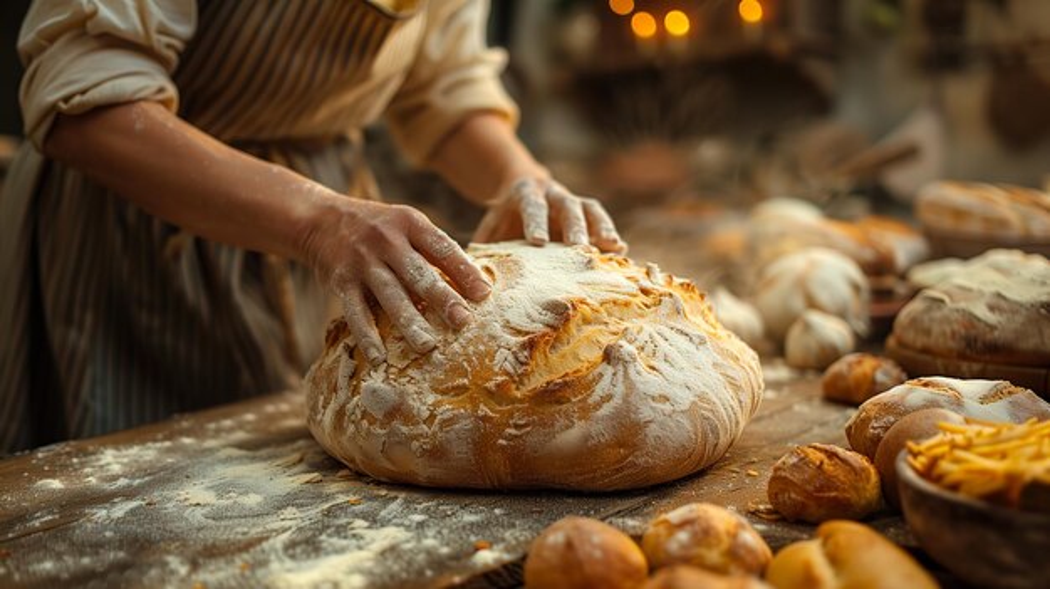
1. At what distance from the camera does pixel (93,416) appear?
1.53 m
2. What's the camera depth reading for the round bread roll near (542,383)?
1.12 m
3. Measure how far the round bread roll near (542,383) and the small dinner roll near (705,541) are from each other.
0.22 m
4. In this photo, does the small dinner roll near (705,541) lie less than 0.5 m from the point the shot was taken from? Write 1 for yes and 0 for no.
0
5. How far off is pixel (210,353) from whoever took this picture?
1.61 m
